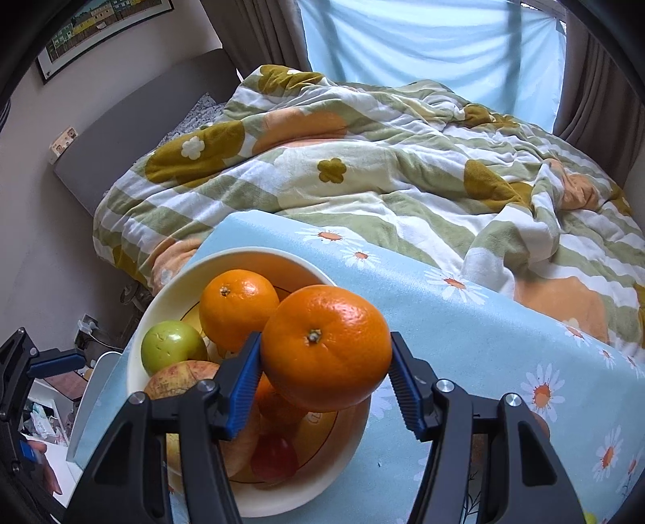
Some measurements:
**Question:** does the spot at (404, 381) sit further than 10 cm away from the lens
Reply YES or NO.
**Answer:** NO

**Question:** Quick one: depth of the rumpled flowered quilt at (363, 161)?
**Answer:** 50.6 cm

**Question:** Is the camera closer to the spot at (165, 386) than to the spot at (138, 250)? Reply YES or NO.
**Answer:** YES

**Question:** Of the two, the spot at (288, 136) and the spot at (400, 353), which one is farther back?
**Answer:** The spot at (288, 136)

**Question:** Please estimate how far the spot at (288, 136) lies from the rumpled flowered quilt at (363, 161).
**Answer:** 24.5 cm

